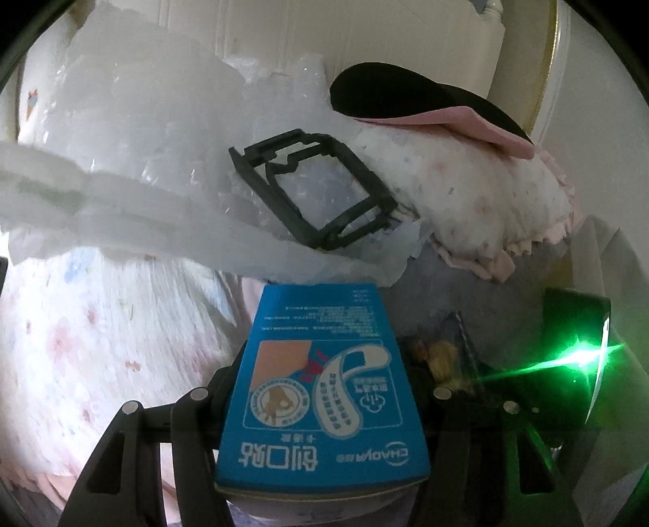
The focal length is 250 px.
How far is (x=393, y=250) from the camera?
22.0 centimetres

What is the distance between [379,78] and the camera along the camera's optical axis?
0.866 feet

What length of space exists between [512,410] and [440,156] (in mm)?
271

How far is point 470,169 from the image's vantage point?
0.780 ft

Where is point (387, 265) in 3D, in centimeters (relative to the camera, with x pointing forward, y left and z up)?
(20.6, -5.5, 1.4)

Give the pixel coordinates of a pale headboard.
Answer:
(365, 36)

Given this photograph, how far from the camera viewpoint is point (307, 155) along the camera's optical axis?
9.56 inches

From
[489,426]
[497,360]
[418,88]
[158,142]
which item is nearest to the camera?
[489,426]

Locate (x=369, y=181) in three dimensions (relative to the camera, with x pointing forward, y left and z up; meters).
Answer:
(0.257, -0.052, 0.111)

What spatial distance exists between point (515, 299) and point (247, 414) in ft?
1.070

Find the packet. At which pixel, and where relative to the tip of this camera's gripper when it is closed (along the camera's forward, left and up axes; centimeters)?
(439, 352), offset (3.7, -8.8, -1.8)

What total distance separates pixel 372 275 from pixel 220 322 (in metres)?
0.114

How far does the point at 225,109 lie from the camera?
0.536 feet

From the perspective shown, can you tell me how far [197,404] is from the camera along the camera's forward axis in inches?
2.75

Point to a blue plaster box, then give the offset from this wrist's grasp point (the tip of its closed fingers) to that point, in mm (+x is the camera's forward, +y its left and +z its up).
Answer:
[320, 389], offset (-52, 0, -1)

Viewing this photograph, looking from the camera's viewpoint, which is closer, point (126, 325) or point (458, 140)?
point (126, 325)

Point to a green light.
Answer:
(575, 357)

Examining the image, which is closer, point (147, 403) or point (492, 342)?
point (147, 403)

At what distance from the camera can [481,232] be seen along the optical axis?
0.227 metres

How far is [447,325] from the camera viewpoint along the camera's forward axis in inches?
8.01

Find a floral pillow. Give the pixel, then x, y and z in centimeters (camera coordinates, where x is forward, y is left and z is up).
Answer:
(479,202), at (22.5, -17.3, 8.7)

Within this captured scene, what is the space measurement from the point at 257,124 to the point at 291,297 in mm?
181
